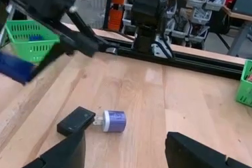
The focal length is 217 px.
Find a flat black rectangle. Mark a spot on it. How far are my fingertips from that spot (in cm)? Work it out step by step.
Where the fingertips would meet: pixel (125, 138), depth ≈ 10.9 cm
Flat black rectangle: pixel (75, 120), depth ≈ 34.6 cm
Forward = object depth − fingertip depth = 34.6 − 10.9 = 23.7 cm
Right of the fingertips ≈ -5.7 cm
Down from the fingertips ≈ 1.1 cm
Straight-line distance = √(forward² + right² + down²) = √(23.7² + (-5.7)² + 1.1²) = 24.4 cm
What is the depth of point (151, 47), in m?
0.598
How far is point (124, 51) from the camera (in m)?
0.599
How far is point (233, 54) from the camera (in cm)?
234.0
